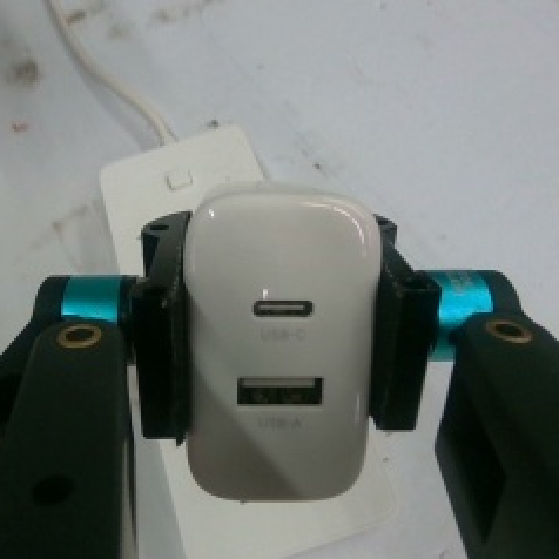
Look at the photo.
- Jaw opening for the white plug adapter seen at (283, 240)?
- 32 mm
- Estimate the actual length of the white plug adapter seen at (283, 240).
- 59 mm
